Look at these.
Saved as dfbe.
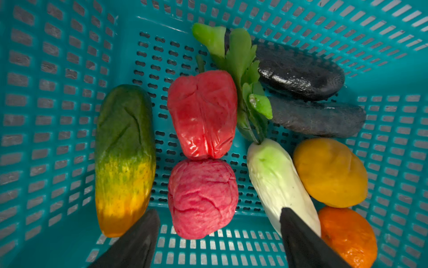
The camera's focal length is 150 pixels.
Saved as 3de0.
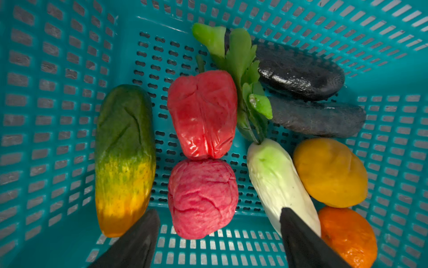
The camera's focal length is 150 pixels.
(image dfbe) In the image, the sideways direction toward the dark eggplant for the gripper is right.
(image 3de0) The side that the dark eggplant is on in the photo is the right.
